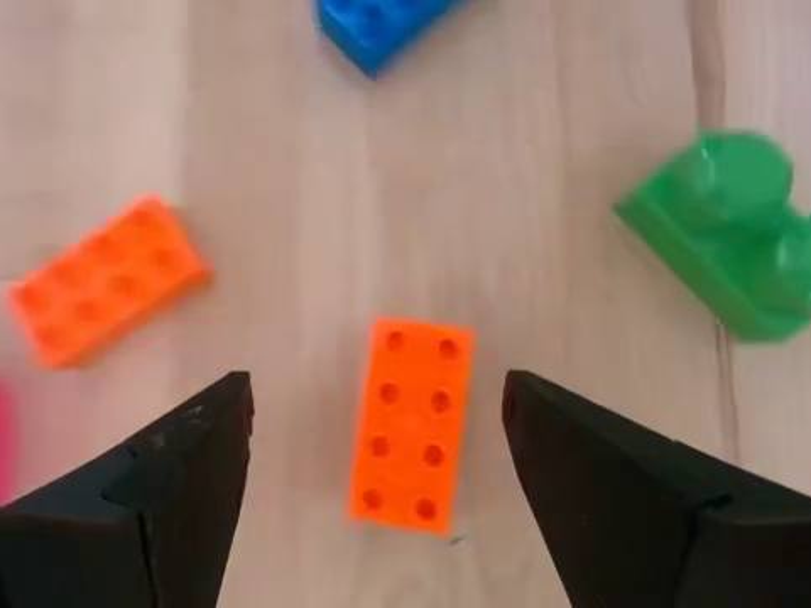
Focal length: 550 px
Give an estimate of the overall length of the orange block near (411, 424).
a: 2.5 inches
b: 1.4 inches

a

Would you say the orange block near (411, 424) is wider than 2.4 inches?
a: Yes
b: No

b

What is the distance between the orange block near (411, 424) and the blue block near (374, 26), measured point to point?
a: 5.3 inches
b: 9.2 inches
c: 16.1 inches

a

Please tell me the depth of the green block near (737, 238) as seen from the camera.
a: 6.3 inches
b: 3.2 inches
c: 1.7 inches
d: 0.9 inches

a

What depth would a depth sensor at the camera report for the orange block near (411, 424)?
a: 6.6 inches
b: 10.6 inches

a

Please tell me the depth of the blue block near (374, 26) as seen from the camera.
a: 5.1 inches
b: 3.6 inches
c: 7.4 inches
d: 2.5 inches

c

